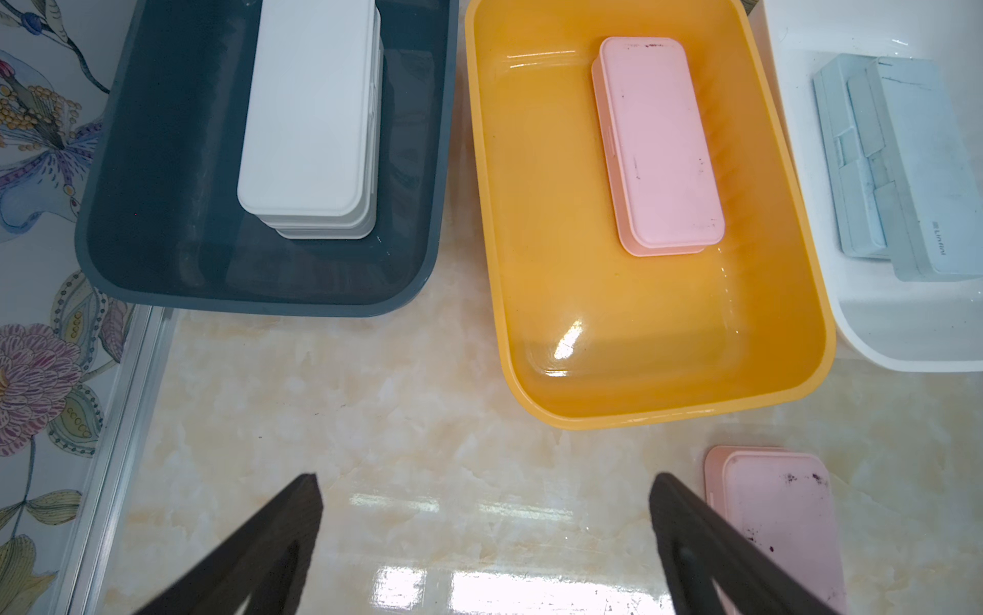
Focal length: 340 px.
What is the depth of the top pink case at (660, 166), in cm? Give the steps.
Actual size ≈ 20.2 cm
Edges: (638, 37), (675, 253)
Apparent size = √((675 - 638)² + (253 - 37)²) = 219 px
Depth = focal length · actual size / apparent size = 340 · 20.2 / 219 = 31.4 cm
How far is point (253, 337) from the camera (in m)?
0.30
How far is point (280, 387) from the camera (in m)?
0.29
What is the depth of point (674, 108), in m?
0.32
